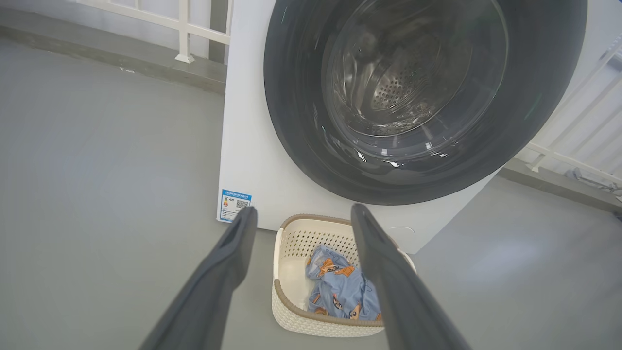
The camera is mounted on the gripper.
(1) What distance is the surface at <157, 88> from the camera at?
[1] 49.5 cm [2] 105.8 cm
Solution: [2]
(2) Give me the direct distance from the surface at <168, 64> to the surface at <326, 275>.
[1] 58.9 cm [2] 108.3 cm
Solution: [2]
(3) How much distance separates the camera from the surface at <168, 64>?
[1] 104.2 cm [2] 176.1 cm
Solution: [1]
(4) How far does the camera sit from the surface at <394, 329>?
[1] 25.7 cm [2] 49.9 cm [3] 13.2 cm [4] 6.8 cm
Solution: [4]
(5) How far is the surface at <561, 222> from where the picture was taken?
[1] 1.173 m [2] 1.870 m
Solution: [1]
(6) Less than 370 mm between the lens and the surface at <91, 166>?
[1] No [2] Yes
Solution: [1]
